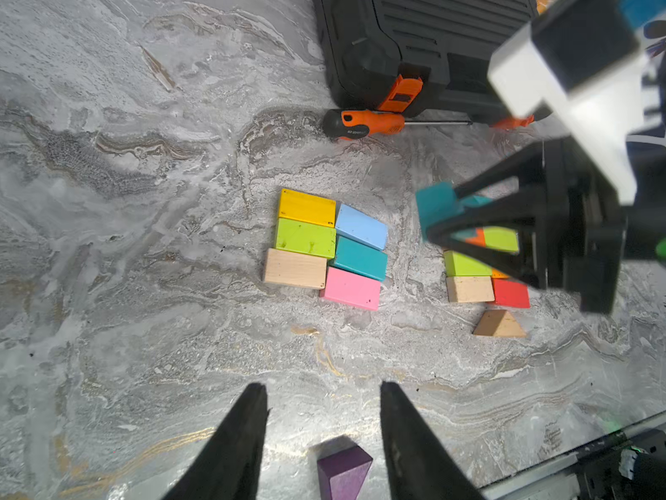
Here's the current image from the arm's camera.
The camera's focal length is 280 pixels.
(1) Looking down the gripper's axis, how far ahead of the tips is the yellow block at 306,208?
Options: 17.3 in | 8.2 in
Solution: 8.2 in
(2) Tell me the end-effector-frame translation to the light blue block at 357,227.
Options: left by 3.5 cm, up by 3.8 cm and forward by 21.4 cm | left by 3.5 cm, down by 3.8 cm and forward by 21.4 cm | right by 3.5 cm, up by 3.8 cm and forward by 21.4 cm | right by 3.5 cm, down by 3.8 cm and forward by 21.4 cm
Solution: right by 3.5 cm, down by 3.8 cm and forward by 21.4 cm
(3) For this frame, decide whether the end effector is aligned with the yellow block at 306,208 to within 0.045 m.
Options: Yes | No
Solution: Yes
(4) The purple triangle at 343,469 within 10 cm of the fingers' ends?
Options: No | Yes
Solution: No
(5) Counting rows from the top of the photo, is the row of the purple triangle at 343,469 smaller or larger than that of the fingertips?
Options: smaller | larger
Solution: larger
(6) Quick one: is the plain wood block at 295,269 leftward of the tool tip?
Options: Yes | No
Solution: Yes
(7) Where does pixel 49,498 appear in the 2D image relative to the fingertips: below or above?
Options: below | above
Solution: below
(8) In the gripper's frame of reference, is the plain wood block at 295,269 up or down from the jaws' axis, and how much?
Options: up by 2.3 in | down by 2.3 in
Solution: down by 2.3 in
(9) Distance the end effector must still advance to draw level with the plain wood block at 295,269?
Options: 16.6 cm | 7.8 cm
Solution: 16.6 cm
